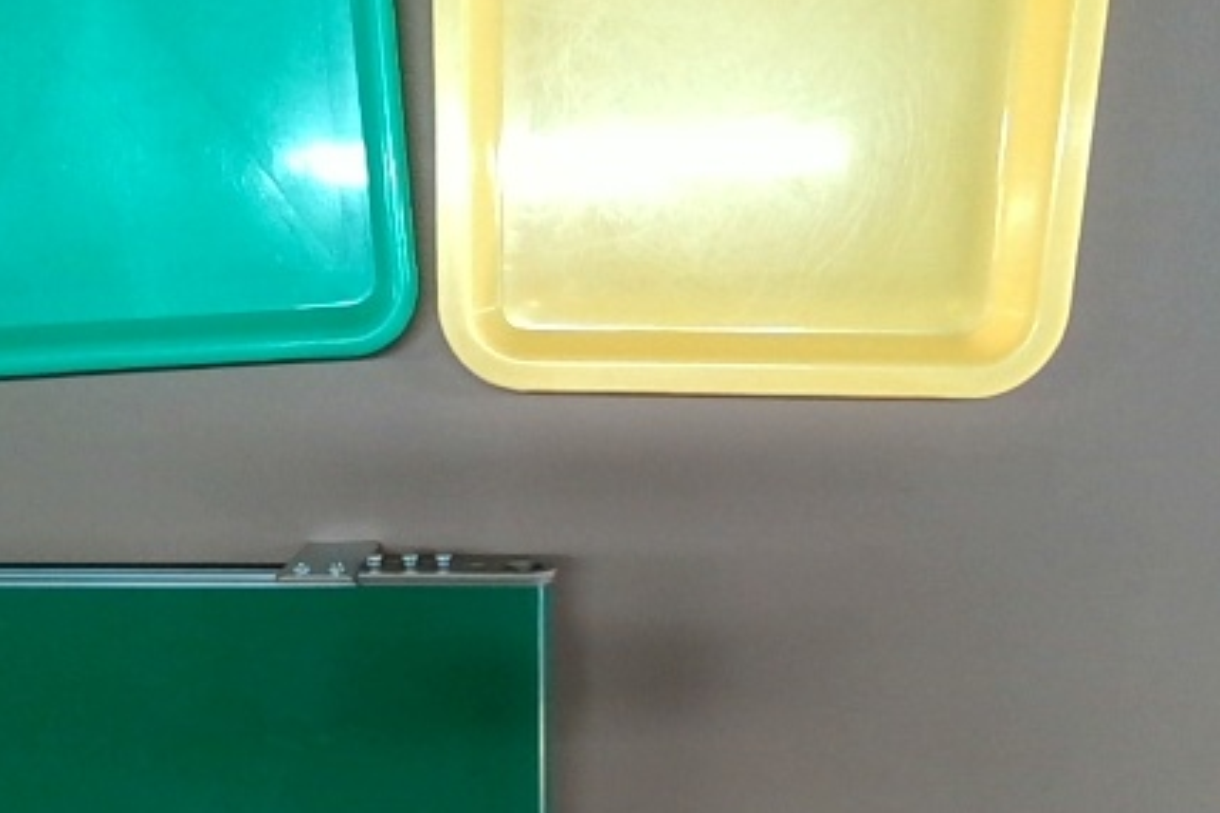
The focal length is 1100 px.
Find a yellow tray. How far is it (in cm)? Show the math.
Location: (763, 129)
Opposite edges: (439, 142), (1087, 142)
Size in pixels = 1087 - 439 = 648 px
Real size ≈ 26.4 cm
Distance = focal length × real size / size in pixels = 1100 × 26.4 / 648 = 44.8 cm
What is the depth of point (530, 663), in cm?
46.5
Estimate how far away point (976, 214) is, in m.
0.475
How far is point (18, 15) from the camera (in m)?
0.468
